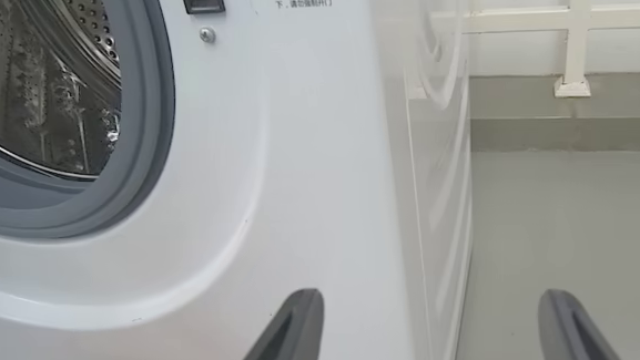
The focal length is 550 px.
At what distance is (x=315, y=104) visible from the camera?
290mm

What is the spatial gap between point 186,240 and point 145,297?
2.93 inches

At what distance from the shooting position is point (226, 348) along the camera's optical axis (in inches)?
16.57

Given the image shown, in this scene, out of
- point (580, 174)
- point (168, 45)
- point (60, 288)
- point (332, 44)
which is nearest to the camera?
point (332, 44)

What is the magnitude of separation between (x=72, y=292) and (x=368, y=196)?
0.950 feet

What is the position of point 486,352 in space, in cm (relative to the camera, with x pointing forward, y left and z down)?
(61.0, -19.3, 20.4)

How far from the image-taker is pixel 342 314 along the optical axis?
363 millimetres

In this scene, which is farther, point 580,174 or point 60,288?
point 580,174

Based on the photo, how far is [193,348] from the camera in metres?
0.432

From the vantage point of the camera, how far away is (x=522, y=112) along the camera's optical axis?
1.009m

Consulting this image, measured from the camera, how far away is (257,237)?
35.1 centimetres

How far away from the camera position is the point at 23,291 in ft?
1.609

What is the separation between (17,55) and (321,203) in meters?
0.476

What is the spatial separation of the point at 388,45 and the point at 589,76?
0.988 meters

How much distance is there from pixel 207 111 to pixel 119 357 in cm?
24.9

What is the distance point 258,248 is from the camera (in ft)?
1.167

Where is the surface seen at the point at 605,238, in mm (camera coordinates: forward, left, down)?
(759, -423, 87)

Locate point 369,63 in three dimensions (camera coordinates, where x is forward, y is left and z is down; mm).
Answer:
(269, -24, -56)

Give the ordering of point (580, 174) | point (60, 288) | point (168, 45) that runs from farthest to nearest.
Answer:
1. point (580, 174)
2. point (60, 288)
3. point (168, 45)

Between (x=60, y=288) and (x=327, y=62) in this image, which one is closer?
(x=327, y=62)

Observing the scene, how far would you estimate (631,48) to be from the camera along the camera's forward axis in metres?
1.068

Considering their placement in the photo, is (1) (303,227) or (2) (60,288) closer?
(1) (303,227)

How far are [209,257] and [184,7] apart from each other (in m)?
0.169
